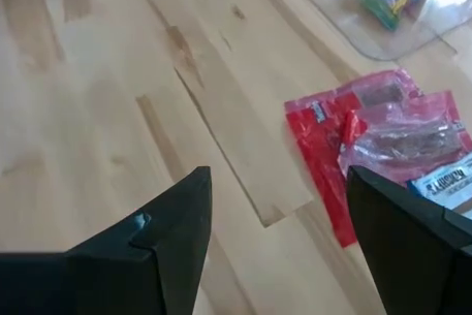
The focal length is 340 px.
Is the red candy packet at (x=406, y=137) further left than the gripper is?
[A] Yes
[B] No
B
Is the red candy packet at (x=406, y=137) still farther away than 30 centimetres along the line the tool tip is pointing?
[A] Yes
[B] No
B
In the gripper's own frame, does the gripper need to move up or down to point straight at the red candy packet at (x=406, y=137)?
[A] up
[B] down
B
